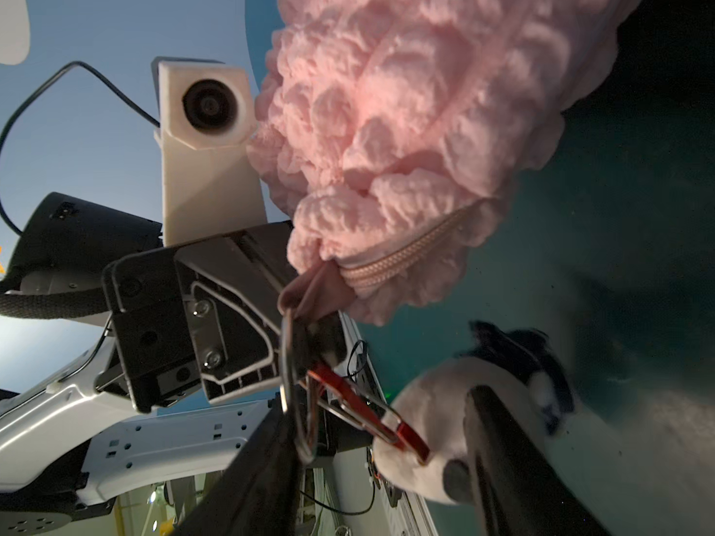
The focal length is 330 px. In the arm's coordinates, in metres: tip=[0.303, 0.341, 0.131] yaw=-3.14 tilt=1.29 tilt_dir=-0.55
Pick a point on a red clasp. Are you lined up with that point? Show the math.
Red clasp: at (360, 403)
Spot straight below the gripper: (663, 372)
Error right in the picture ≈ -0.018 m
Error up in the picture ≈ -0.003 m
Picture right, in the arm's axes = (cos(yaw), sin(yaw)) = (cos(-3.14), sin(-3.14)) = (-1.000, -0.002)
Picture up, in the arm's axes = (-sin(yaw), cos(yaw)) = (0.002, -1.000)
Move = error right × picture right + error up × picture up = -0.018 × (-1.000, -0.002) + (-0.003) × (0.002, -1.000) = (0.018, 0.003) m
Target = tip + move = (0.303, 0.341) + (0.018, 0.003) = (0.321, 0.344) m
Distance to move = √(0.018² + 0.003²) = 0.018 m
Lined up (within 0.02 m)? 0.018 < 0.02, so yes
